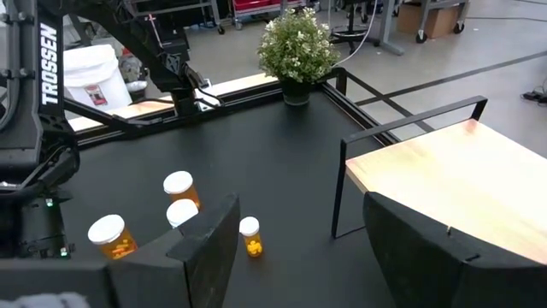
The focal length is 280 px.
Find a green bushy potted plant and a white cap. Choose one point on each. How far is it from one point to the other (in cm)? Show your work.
Green bushy potted plant: at (297, 52), depth ~ 57.4 cm
White cap: at (107, 228), depth ~ 38.1 cm
Gap across the image ~ 42.0 cm
Depth gap = 57.4 - 38.1 = 19.3 cm
Straight-line distance = sqrt(gap across the image**2 + depth gap**2) = sqrt(42.0**2 + 19.3**2) = 46.2 cm
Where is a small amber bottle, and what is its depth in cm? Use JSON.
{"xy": [249, 227], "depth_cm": 36.6}
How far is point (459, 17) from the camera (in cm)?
322.5
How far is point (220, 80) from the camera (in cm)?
282.5
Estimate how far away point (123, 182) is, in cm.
54.5
